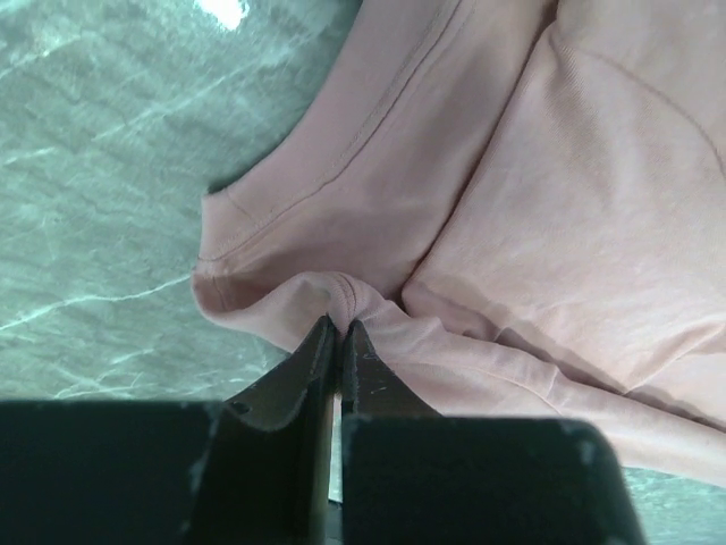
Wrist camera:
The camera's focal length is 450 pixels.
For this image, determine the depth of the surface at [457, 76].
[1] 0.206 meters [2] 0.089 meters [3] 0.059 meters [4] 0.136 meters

4

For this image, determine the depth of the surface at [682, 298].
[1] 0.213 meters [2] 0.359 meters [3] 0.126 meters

1

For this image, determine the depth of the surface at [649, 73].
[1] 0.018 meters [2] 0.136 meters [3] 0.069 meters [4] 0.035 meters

2

